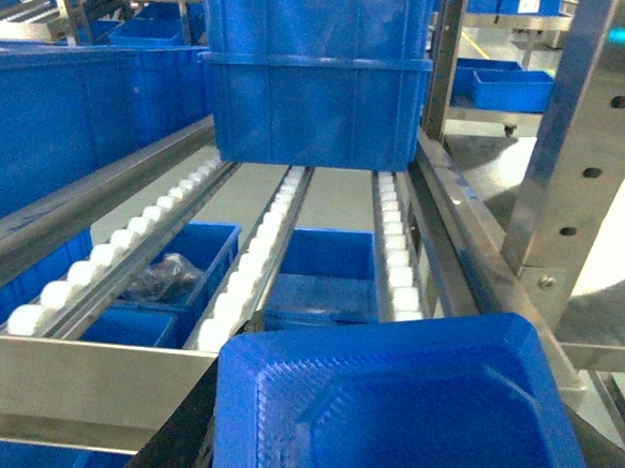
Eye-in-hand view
What's the depth of the surface at (373, 33) in this frame? -> approx. 24.1in
If you measured straight from the surface at (326, 403) to the surface at (117, 427) with a ruler, what would you get? -> approx. 11.4in
Measure how much further back the surface at (117, 79) is relative to the surface at (474, 417). -> approx. 24.3in
